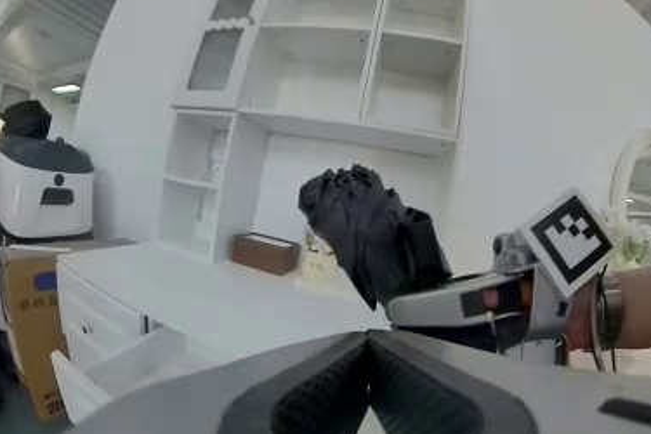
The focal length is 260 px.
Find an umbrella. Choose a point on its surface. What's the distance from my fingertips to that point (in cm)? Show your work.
Where the fingertips would meet: at (378, 316), depth ≈ 11.0 cm
Umbrella: at (367, 228), depth ≈ 21.6 cm
Ahead = object depth - fingertip depth = 21.6 - 11.0 = 10.6 cm
Right of the fingertips ≈ -0.3 cm
Down from the fingertips ≈ -2.7 cm
Straight-line distance = √(ahead² + right² + down²) = √(10.6² + (-0.3)² + (-2.7)²) = 10.9 cm
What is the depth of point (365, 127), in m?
0.758
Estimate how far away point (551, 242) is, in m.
0.165
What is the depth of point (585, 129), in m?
0.892
